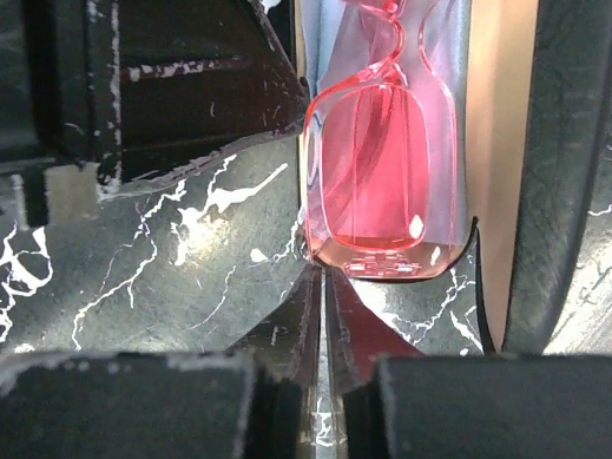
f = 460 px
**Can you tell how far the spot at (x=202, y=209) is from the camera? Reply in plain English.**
18.6 centimeters or so.

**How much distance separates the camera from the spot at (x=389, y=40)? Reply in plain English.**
The depth is 13.3 centimeters.

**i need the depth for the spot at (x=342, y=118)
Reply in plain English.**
14.1 centimeters, roughly.

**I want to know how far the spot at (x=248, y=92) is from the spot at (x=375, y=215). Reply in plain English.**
Somewhere around 5.5 centimeters.

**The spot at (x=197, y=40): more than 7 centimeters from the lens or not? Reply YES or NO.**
YES

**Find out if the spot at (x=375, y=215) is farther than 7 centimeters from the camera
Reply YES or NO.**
YES

